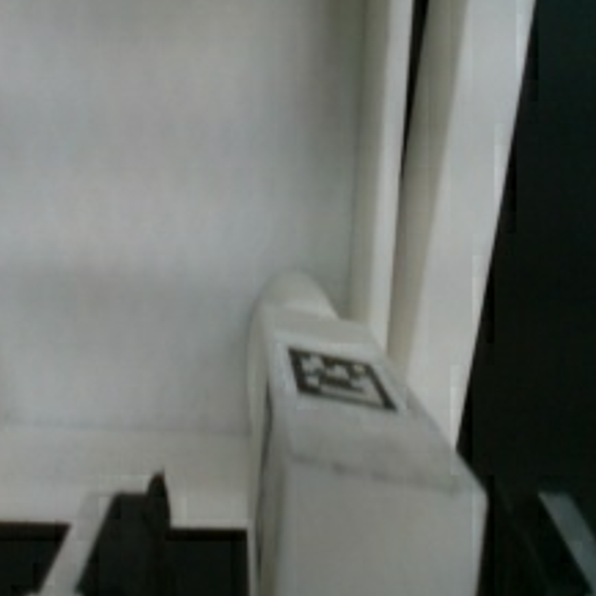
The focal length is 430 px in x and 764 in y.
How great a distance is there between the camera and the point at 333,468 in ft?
0.223

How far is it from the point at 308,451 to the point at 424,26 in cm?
10.2

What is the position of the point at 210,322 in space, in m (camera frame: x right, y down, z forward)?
(-0.031, 0.005, 0.151)

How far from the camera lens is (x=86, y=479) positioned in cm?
11.3

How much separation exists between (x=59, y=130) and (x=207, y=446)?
74 millimetres

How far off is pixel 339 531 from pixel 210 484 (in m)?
0.078

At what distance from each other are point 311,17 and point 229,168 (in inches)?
1.53

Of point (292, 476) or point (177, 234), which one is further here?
point (177, 234)

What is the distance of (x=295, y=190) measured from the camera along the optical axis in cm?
14.9

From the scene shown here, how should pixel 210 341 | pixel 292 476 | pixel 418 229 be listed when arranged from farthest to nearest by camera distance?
pixel 210 341, pixel 418 229, pixel 292 476

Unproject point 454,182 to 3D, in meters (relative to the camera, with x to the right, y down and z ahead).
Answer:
(0.046, -0.019, 0.129)

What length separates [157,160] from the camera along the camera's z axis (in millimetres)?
142

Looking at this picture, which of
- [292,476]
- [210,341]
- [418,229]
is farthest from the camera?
[210,341]

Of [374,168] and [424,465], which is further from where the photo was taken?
[374,168]

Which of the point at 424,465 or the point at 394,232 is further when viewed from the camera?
the point at 394,232

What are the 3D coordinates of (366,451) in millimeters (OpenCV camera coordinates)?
(12, 15, 74)

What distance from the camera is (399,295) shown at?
135 millimetres

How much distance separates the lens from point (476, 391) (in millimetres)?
170

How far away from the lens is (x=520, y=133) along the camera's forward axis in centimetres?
15.8

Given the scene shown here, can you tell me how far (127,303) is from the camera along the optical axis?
146 millimetres

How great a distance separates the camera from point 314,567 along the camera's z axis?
6.9 cm

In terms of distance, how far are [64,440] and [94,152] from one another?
0.054 m
